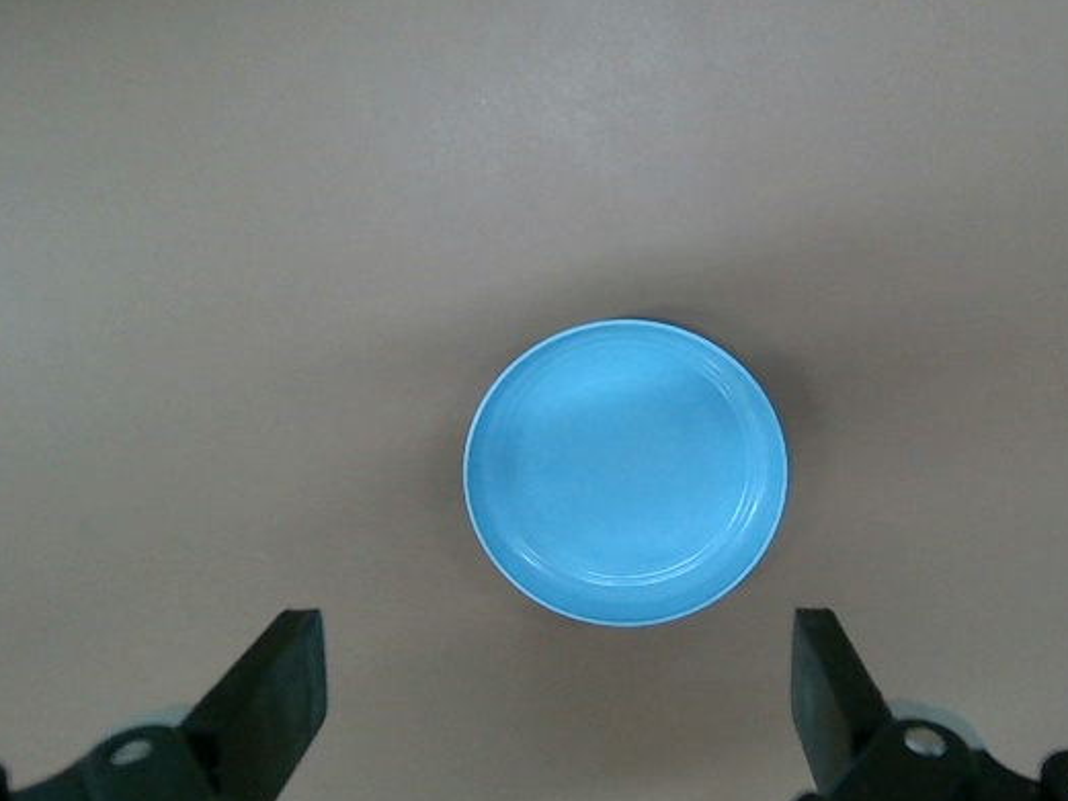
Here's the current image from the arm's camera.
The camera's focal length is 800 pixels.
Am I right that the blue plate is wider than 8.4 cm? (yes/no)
Yes
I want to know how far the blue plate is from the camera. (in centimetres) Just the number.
50.3
